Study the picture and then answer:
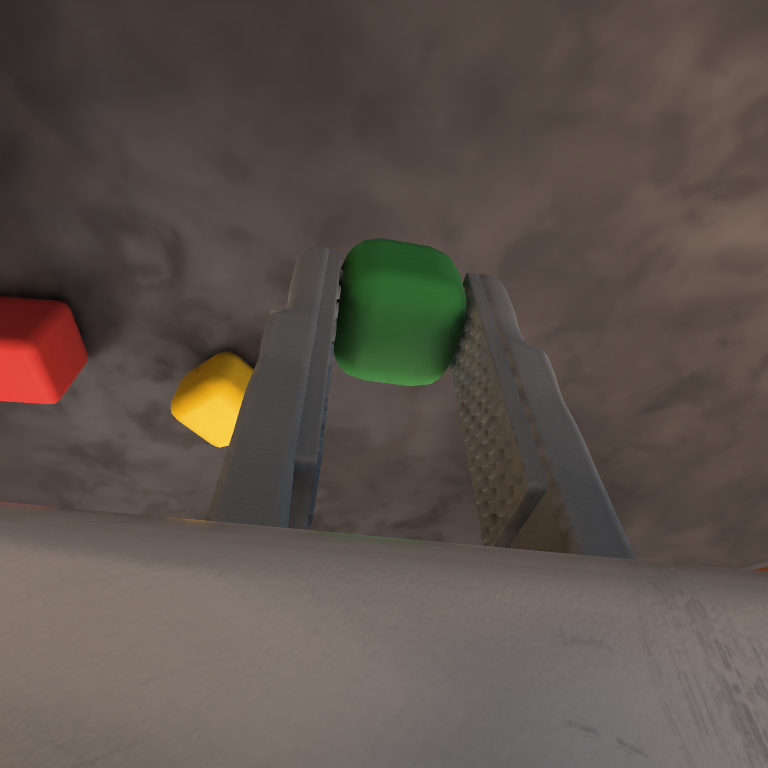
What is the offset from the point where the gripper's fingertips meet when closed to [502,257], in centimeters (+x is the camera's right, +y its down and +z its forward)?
(4.6, -2.0, 5.6)

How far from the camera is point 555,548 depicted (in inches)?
2.81

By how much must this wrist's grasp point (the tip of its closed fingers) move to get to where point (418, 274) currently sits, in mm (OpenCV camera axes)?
(5, 7, -29)

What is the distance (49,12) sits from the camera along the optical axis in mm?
144

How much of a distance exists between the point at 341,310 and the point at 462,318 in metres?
0.029

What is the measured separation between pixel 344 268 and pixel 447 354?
1.34 inches

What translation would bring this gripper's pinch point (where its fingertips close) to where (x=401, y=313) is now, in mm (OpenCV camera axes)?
(1, 16, -31)

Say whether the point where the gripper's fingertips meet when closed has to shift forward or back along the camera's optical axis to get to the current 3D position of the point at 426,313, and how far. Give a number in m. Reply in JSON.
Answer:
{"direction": "back", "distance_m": 0.031}

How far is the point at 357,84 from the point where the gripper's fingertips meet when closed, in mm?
69

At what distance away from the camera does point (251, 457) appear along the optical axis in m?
0.068

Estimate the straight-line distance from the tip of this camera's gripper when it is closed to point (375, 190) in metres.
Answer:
0.055

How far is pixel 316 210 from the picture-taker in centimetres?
18.5

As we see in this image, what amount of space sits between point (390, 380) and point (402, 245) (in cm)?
3.5

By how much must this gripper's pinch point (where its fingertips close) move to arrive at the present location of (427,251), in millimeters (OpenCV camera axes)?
(8, -2, -19)

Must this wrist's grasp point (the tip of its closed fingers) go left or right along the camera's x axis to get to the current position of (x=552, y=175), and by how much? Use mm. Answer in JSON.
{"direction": "right", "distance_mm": 59}

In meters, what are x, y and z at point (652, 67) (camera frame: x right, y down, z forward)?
(0.087, -0.103, 0.156)

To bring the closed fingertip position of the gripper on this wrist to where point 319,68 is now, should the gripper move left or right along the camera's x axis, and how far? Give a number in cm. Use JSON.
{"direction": "left", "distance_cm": 2.4}

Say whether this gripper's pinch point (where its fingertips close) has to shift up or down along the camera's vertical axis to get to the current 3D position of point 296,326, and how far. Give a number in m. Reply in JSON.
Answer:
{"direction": "down", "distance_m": 0.021}

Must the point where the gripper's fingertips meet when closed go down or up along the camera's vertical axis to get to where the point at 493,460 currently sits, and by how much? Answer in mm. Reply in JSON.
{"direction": "down", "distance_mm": 47}

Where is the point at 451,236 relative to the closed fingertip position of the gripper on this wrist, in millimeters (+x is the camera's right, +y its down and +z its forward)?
(24, -27, 50)
